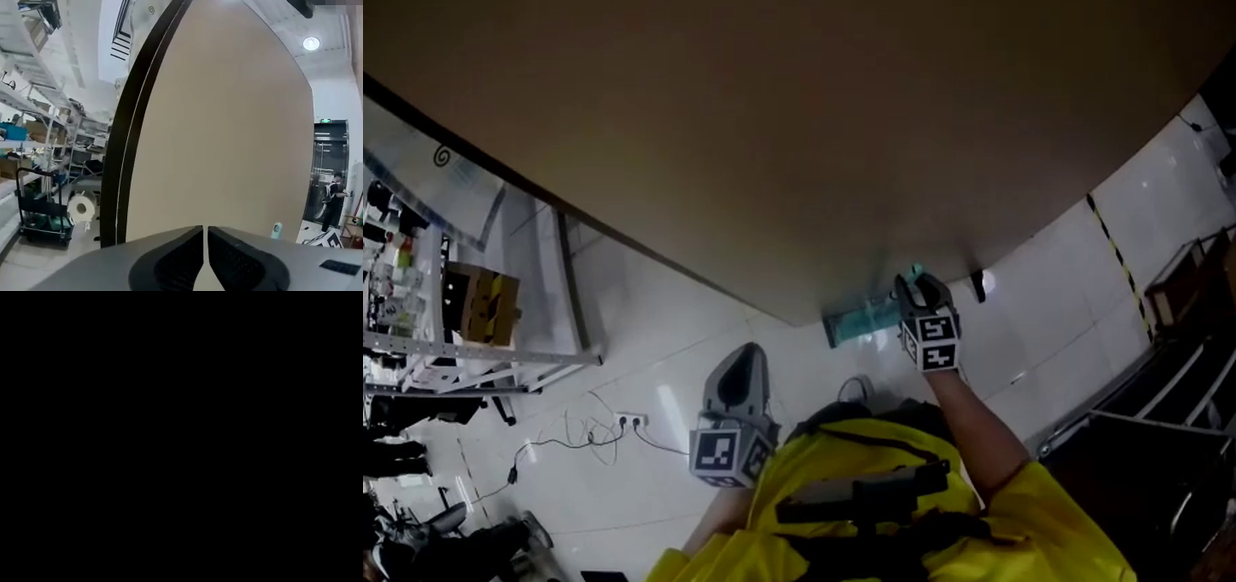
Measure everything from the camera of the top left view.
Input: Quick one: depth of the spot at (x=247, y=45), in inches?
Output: 12.7
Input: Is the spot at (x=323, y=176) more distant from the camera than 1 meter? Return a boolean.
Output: True
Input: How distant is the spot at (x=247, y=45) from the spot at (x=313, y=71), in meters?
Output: 6.155
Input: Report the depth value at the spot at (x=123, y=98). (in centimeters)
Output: 22.0
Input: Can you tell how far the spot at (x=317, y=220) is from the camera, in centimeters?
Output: 231.5
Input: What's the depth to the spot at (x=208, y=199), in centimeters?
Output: 25.0
